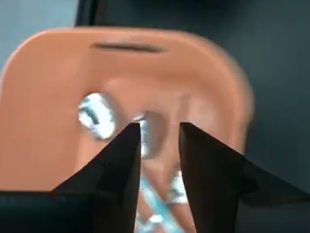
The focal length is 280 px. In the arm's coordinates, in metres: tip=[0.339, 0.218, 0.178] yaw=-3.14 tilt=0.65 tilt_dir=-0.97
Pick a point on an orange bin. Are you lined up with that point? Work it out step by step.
Orange bin: at (52, 81)
Spot straight below the gripper: (219, 134)
Gap right in the image ≈ -0.141 m
Gap up in the image ≈ 0.049 m
Image right, in the arm's axes = (cos(yaw), sin(yaw)) = (cos(-3.14), sin(-3.14)) = (-1.000, -0.002)
Image up, in the arm's axes = (-sin(yaw), cos(yaw)) = (0.002, -1.000)
Move = gap right × image right + gap up × image up = -0.141 × (-1.000, -0.002) + 0.049 × (0.002, -1.000) = (0.141, -0.049) m
Target = tip + move = (0.339, 0.218) + (0.141, -0.049) = (0.480, 0.169) m
Length of the move = √(0.141² + (-0.049)²) = 0.149 m
Lined up (within 0.02 m)? 0.149 ≥ 0.02, so no
